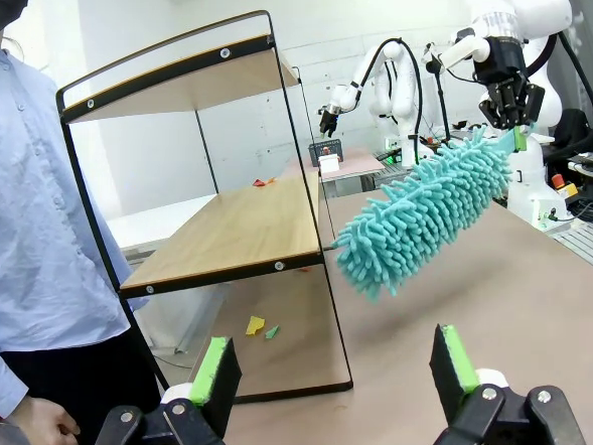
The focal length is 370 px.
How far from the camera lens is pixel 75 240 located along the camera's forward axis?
0.510m

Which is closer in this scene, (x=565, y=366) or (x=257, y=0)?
(x=565, y=366)

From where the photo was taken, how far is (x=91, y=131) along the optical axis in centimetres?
172.8

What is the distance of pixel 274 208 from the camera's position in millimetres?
478

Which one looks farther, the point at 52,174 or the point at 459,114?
the point at 459,114

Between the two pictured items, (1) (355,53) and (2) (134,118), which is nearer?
(2) (134,118)

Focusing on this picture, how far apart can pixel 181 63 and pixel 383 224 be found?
261 millimetres

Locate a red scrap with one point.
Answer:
(261,182)

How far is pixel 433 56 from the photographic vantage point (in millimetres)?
2114

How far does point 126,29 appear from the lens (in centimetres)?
209.3

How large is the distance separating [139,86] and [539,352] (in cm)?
46.7

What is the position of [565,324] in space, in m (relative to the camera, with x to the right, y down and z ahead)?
(0.316, 0.119, 0.335)

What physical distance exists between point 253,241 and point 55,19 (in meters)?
2.144

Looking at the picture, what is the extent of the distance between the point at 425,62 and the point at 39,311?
244.6 cm

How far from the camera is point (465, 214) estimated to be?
0.422 meters

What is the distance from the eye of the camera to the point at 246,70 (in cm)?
31.8

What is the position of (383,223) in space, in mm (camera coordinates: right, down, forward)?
(95, 0, 394)

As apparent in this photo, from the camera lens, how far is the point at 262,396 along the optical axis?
36.3 centimetres
